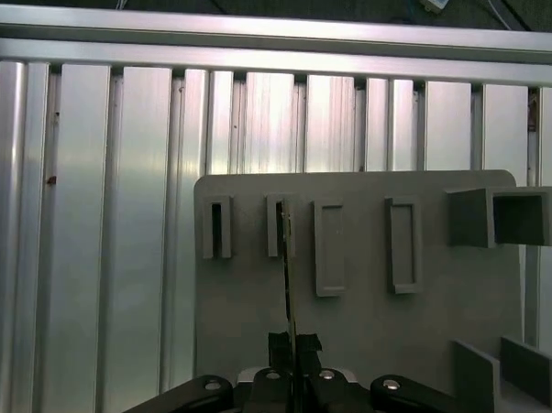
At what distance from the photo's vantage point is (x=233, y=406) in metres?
0.105

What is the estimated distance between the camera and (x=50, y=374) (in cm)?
22.3

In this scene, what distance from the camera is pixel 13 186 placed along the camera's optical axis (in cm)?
22.8

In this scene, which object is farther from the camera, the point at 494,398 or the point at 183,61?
the point at 183,61

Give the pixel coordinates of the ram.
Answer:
(289, 278)

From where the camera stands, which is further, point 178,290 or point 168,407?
point 178,290

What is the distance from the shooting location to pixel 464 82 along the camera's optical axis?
0.247m

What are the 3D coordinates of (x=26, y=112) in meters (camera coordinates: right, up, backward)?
(-0.163, 0.062, -0.232)

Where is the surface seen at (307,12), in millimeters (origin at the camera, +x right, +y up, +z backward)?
(96, 590, -1103)

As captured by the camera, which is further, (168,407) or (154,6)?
(154,6)

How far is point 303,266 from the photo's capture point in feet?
0.741

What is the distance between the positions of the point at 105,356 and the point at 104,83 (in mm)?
176

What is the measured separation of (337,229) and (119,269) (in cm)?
14.0

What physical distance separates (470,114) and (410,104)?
44 millimetres

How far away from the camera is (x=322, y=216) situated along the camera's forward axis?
0.221 m

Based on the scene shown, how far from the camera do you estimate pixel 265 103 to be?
9.42 inches

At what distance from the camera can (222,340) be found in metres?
0.225

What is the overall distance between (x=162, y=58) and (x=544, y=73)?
0.844 feet
